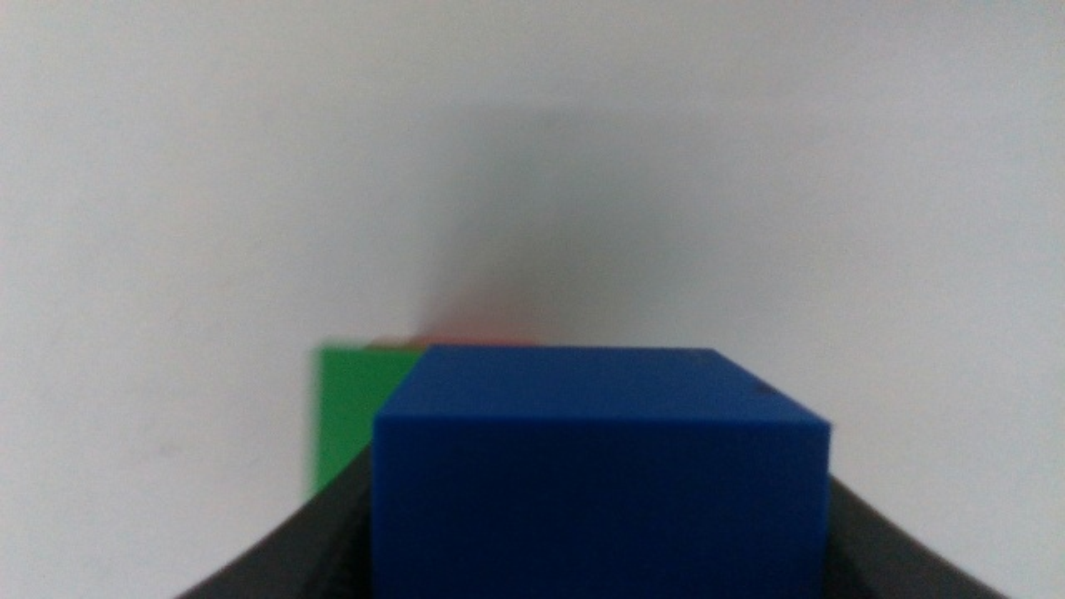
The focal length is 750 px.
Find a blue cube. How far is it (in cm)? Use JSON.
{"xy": [596, 471], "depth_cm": 10.9}
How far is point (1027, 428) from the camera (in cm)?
27.9
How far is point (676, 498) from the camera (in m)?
0.11
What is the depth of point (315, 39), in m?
0.30
